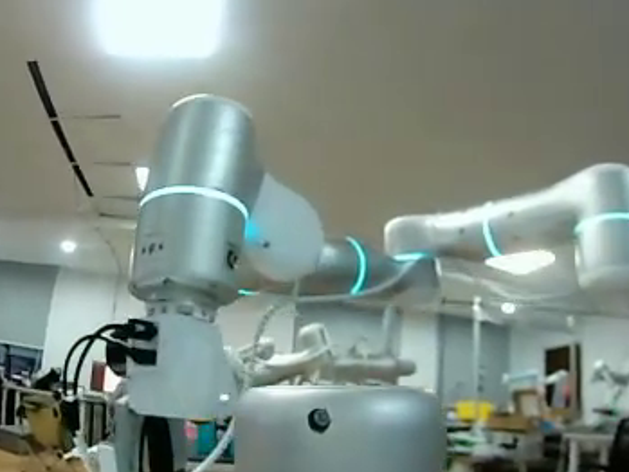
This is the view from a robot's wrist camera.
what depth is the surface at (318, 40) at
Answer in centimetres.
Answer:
180.6 centimetres
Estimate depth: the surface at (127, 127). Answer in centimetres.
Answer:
241.5 centimetres
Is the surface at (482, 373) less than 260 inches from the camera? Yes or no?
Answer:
Yes
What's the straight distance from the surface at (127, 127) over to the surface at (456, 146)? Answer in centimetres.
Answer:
225.7 centimetres
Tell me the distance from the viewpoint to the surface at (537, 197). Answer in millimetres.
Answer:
499 millimetres
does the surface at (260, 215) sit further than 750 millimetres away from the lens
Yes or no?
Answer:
No
